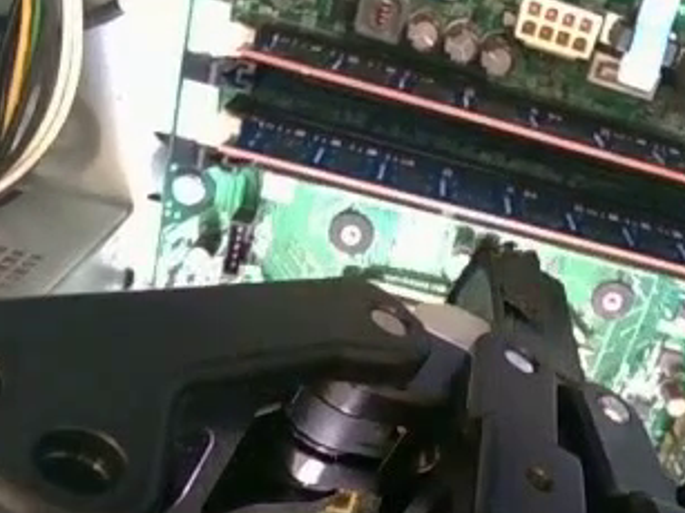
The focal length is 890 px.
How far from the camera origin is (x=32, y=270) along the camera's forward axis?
211 mm

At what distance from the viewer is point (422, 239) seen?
0.24 meters

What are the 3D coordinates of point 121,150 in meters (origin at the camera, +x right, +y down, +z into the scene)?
(-0.058, -0.028, 0.250)

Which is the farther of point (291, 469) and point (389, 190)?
point (389, 190)

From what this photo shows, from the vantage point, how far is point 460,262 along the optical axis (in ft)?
0.79

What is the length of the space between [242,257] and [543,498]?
169 millimetres

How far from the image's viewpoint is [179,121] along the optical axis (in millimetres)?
218

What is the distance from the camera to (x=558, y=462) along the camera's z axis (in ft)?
0.31

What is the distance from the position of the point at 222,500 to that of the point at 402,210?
0.478 ft

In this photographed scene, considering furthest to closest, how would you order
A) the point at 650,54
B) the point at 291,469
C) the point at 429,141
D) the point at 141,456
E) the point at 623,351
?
the point at 623,351
the point at 429,141
the point at 650,54
the point at 291,469
the point at 141,456

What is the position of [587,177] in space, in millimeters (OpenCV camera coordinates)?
(63, -20, 222)

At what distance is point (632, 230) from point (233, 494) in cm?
14.3

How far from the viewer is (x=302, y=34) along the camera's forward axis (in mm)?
220

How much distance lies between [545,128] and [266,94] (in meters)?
0.07

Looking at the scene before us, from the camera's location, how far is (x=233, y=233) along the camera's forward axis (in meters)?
0.24

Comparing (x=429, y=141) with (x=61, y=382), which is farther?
(x=429, y=141)

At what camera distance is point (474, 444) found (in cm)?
9.5

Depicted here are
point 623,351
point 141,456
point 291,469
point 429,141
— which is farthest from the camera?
point 623,351

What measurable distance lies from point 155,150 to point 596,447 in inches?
6.72

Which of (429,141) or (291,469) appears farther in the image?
(429,141)

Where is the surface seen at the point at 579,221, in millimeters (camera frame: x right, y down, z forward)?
(57, -9, 210)

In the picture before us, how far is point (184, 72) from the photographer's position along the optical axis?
0.718 feet

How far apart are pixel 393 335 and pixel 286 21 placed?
12.8 cm
